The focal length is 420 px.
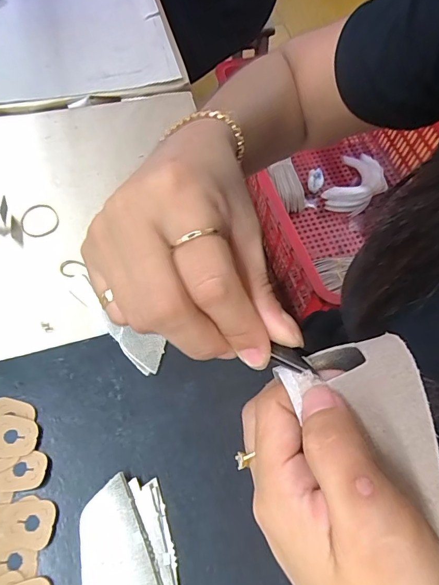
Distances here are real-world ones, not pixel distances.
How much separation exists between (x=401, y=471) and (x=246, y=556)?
20.6 cm

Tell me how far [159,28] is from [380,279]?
23.89 inches

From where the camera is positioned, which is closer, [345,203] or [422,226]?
[422,226]

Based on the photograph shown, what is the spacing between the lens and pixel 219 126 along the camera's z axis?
237 mm

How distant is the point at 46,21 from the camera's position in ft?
2.134

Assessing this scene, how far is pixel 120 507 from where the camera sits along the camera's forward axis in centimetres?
30.9

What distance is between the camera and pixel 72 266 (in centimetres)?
44.9

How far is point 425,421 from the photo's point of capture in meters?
0.170

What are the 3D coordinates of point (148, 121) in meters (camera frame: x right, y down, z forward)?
(-0.100, -0.232, 0.581)

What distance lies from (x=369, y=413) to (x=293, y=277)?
2.051 feet

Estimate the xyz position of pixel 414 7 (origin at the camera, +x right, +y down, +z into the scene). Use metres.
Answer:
(0.108, -0.158, 0.248)

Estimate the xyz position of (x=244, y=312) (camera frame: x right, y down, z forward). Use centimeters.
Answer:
(0.9, 0.8, 15.8)

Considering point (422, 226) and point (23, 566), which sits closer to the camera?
point (422, 226)

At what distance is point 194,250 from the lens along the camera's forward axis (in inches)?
5.87

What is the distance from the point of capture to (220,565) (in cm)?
31.0

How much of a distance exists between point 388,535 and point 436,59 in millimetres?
245

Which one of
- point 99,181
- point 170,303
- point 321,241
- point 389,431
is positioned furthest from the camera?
point 321,241

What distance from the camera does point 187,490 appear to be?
333 mm

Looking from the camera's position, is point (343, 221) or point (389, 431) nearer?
point (389, 431)

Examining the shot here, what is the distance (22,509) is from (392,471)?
283mm

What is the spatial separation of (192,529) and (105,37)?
675 millimetres

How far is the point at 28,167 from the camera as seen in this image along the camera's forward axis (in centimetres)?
52.2

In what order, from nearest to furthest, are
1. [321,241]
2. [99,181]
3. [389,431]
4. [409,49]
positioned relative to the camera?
[389,431], [409,49], [99,181], [321,241]
